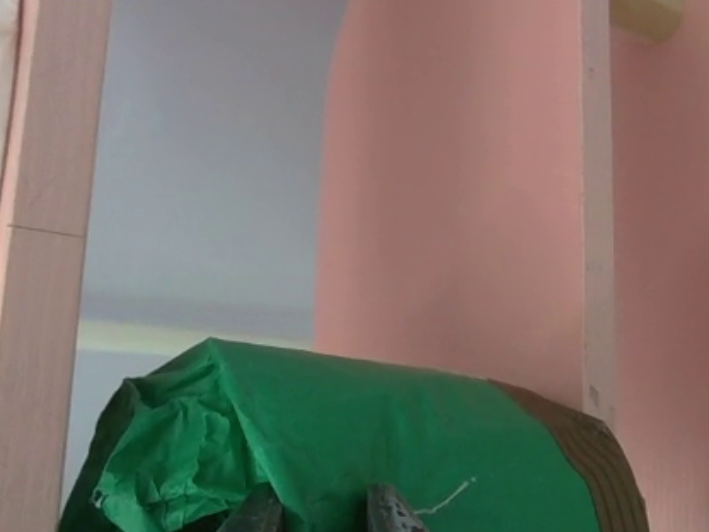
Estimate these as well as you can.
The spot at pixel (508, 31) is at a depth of 11.2 inches.
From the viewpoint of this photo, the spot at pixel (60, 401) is 5.7 inches away.
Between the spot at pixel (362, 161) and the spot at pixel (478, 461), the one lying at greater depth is the spot at pixel (362, 161).
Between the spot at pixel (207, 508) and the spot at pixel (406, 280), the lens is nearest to the spot at pixel (207, 508).
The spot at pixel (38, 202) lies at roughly 5.9 inches from the camera.
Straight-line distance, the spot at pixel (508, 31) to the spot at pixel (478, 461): 7.0 inches.
